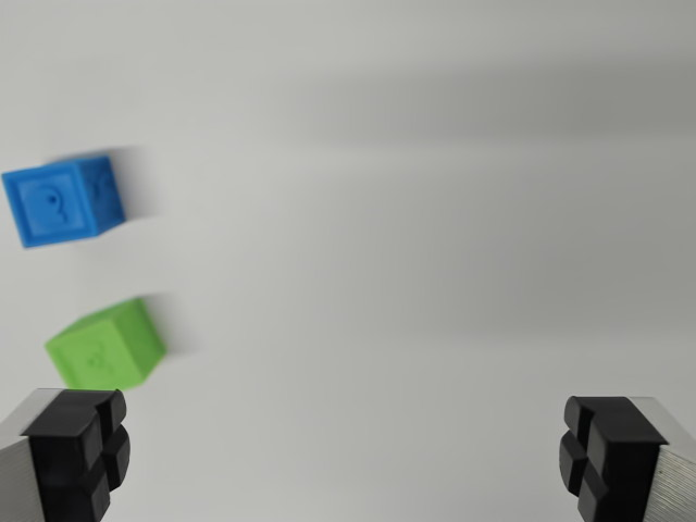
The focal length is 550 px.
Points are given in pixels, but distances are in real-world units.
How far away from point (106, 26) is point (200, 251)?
175 millimetres

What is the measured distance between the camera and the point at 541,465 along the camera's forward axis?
1.602 ft

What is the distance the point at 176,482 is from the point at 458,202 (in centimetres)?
34.5

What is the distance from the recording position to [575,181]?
426 mm

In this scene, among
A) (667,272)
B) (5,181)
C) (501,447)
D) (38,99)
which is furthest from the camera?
(501,447)

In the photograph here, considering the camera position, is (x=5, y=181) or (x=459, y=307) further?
(x=459, y=307)

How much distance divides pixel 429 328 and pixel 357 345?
6.1 cm

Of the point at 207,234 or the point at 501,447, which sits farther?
the point at 501,447

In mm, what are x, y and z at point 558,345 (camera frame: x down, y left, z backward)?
(69, -167, -460)

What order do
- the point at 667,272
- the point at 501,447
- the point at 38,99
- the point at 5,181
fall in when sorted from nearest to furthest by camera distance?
the point at 5,181 < the point at 38,99 < the point at 667,272 < the point at 501,447

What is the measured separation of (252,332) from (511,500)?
0.908 feet

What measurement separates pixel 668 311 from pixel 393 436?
0.25 meters

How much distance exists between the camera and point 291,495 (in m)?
0.50

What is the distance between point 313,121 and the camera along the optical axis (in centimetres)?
41.5

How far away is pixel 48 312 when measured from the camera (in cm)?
45.2

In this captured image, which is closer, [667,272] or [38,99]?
[38,99]

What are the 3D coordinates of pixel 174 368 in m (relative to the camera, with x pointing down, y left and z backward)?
(0.089, 0.153, -0.465)

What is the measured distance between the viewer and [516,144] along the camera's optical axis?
41.9 centimetres

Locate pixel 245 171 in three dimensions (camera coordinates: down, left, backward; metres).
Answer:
(-0.071, 0.086, -0.424)

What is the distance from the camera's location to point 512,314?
453 millimetres

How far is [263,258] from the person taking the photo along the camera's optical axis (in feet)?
1.45

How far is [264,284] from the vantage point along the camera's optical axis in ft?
1.47

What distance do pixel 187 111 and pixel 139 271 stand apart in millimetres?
133
